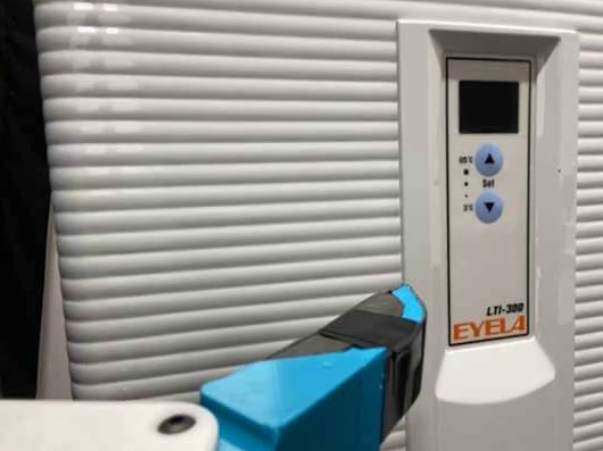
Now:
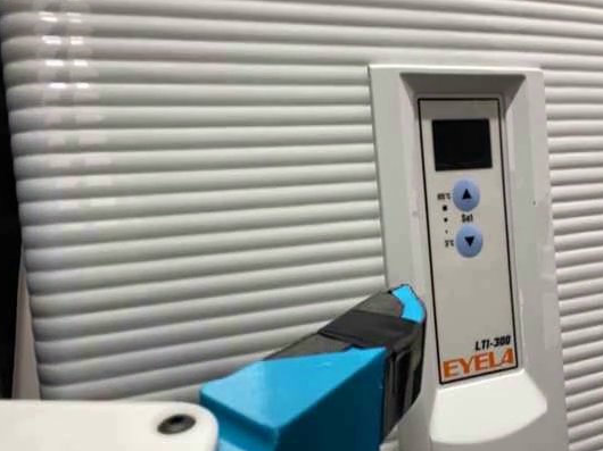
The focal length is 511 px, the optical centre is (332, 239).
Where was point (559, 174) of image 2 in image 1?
[587, 143]
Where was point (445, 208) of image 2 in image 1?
[466, 172]
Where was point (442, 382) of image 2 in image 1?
[451, 344]
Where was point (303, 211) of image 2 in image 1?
[322, 169]
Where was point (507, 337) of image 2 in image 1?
[520, 305]
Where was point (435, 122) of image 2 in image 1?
[462, 82]
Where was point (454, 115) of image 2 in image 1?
[483, 76]
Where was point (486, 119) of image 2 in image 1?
[515, 82]
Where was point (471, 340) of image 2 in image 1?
[483, 305]
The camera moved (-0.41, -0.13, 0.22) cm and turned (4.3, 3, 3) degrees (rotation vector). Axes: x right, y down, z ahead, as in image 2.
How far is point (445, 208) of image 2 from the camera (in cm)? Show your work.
Match in image 1: (466, 172)
Lens distortion: small
Without the rotation = (466, 172) rotated by (-4.3, -3, -3) degrees = (434, 205)
Parallax in x = 434 - 445 = -11 px
Pixels from centre = 434 - 332 = 102 px
Depth = (focal length * move right - pixels from centre * move ahead) / parallax = (511 * (-0.41) - 102 * 0.22) / (-11) = (-209.51 - 22.44) / (-11) = -231.95 / (-11) = 21.1 cm
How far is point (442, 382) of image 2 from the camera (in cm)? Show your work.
Match in image 1: (451, 344)
Lens distortion: small
Without the rotation = (451, 344) rotated by (-4.3, -3, -3) degrees = (431, 377)
Parallax in x = 431 - 442 = -11 px
Pixels from centre = 431 - 332 = 99 px
Depth = (focal length * move right - pixels from centre * move ahead) / parallax = (511 * (-0.41) - 99 * 0.22) / (-11) = (-209.51 - 21.78) / (-11) = -231.29 / (-11) = 21.0 cm
